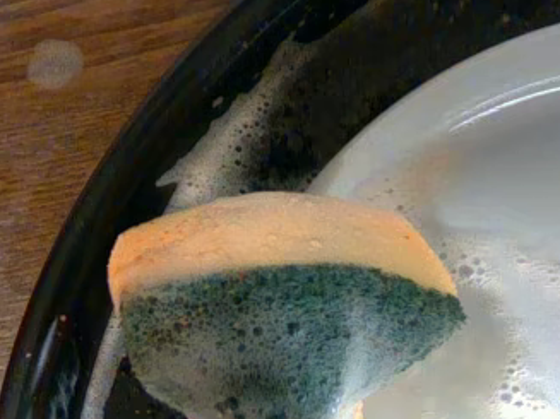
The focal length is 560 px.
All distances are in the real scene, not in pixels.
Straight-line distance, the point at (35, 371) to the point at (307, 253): 84 mm.
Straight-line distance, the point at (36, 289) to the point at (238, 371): 74 mm.
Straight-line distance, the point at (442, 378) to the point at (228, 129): 76 mm.
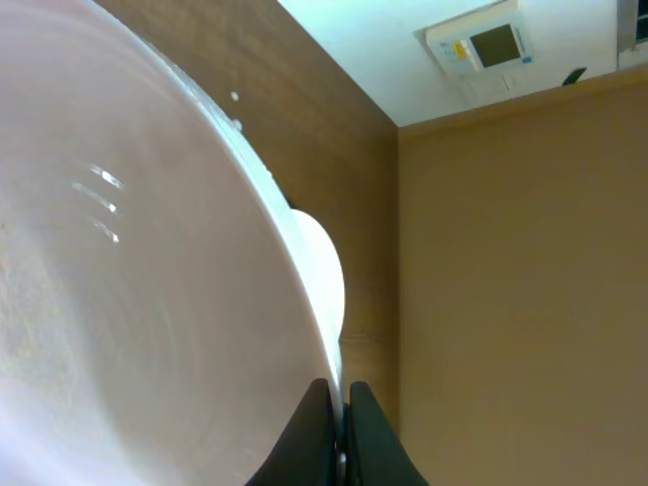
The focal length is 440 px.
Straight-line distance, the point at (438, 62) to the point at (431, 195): 231 mm.
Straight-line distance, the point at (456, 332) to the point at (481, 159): 302 mm.
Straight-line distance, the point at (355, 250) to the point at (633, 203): 413 mm.
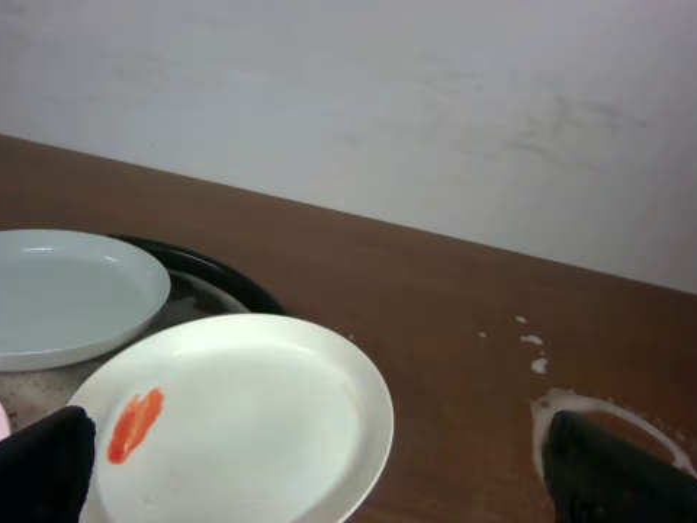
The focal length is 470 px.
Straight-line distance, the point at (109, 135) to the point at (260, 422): 509 mm.
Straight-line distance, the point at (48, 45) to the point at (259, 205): 344 mm.
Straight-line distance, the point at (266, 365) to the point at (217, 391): 39 mm.
